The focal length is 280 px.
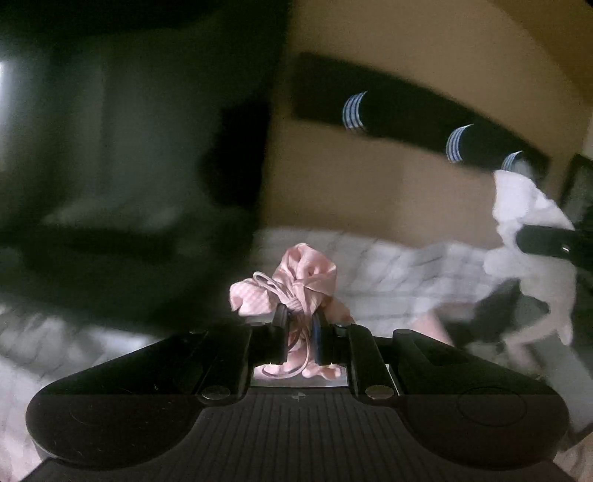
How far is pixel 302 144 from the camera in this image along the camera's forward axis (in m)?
0.32

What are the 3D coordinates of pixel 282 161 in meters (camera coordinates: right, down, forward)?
(-0.020, -0.098, 0.320)

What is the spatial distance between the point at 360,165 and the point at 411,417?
0.33m

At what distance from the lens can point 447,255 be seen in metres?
0.44

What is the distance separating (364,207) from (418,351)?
1.004ft

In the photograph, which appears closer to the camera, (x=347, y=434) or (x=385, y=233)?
(x=347, y=434)

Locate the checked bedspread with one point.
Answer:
[389,267]

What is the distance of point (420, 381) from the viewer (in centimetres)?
6.3

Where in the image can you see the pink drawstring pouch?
(297, 286)

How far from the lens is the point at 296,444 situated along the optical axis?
44 mm

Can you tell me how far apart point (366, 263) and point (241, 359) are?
334 millimetres

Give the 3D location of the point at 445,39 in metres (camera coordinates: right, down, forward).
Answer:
(0.201, -0.280, 0.262)

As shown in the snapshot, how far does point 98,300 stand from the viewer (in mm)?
215

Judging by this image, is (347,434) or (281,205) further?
(281,205)

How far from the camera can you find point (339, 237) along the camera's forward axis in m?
0.36

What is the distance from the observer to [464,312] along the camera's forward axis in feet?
1.44

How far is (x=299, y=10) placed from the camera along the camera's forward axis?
23.3 centimetres

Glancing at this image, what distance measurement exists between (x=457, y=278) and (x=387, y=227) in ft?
0.67

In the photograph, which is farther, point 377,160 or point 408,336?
point 377,160
